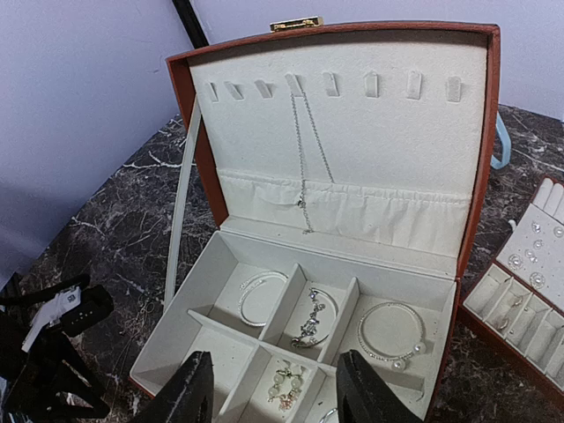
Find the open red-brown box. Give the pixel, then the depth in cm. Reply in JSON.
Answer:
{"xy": [396, 149], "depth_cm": 18.6}

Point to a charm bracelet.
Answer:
(310, 320)

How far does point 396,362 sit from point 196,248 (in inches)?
10.57

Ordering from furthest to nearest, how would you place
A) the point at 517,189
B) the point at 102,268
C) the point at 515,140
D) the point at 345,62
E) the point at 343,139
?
the point at 102,268 > the point at 515,140 > the point at 517,189 > the point at 343,139 > the point at 345,62

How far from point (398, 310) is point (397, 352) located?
3.9 centimetres

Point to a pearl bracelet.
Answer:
(391, 331)

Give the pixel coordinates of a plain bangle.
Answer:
[258, 295]

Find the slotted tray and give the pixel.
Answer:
[548, 201]

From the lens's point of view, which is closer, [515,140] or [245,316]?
[245,316]

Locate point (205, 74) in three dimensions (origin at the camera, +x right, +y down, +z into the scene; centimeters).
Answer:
(-5.5, -11.1, 22.3)

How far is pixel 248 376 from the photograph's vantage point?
0.225 meters

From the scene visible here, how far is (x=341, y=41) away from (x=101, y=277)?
0.430 metres

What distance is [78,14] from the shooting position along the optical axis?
1.490 feet

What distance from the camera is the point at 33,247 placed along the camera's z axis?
51.7 cm

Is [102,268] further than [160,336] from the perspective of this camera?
Yes

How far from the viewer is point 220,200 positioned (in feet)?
0.975

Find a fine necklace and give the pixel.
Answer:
(301, 203)

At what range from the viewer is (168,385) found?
0.069m

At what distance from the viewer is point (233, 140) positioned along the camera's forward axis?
0.253 m

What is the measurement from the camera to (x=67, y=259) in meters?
0.453

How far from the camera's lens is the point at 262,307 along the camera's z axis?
291 mm

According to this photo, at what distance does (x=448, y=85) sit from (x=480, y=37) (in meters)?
0.036

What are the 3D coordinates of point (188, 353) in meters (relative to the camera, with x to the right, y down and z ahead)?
(-0.088, 0.145, 0.278)
